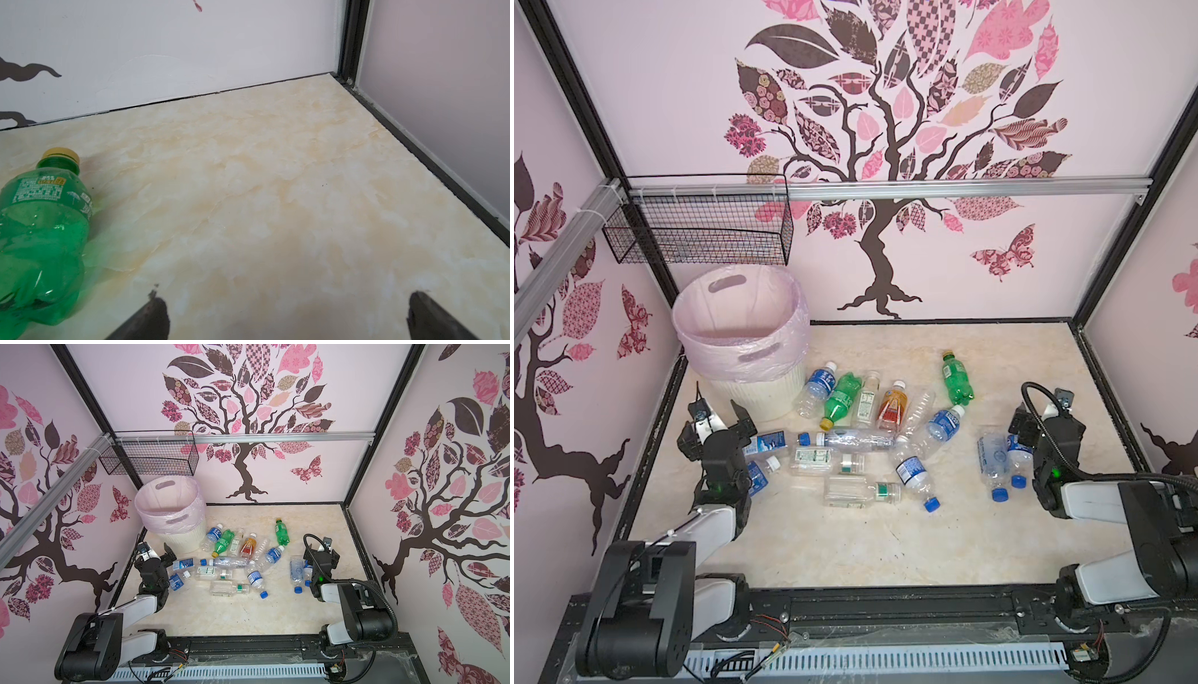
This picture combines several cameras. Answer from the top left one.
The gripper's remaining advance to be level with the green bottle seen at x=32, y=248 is 6.7 centimeters.
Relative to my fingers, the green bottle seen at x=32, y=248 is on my left.
